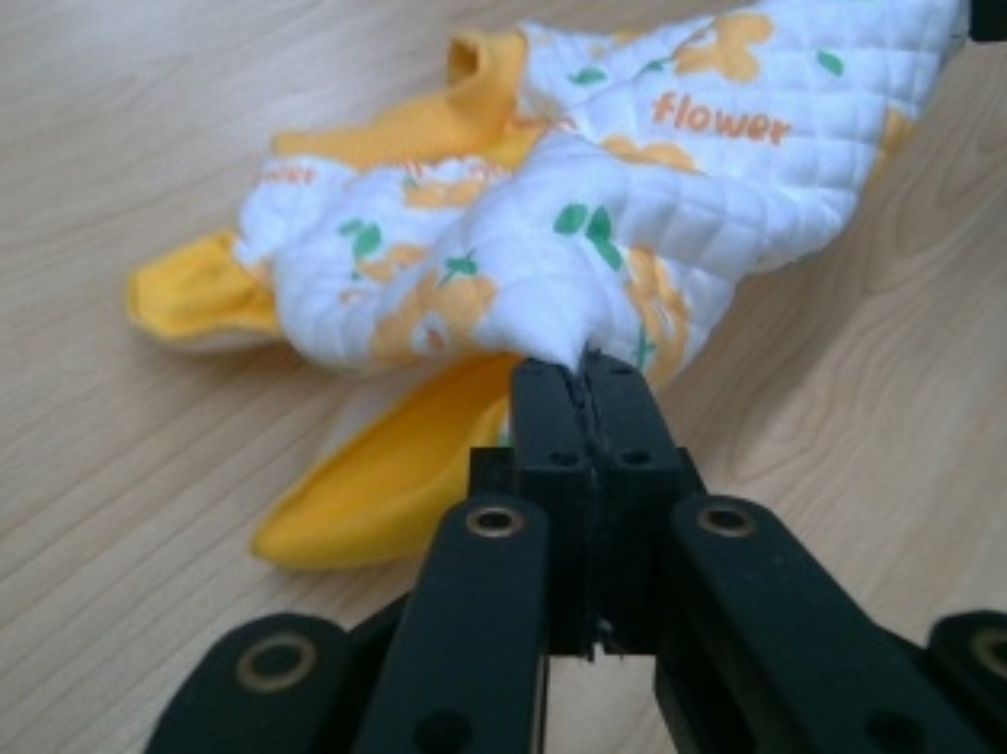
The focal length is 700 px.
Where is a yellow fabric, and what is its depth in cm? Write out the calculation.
Position in the image: (199, 301)
Opposite edges: (129, 315), (259, 282)
Apparent size = sqrt((259 - 129)^2 + (315 - 282)^2) = 134 px
Actual size ≈ 3.9 cm
Depth = focal length * actual size / apparent size = 700 * 3.9 / 134 = 20.4 cm
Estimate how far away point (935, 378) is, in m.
0.22
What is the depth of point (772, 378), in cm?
21.7
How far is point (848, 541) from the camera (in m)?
0.19
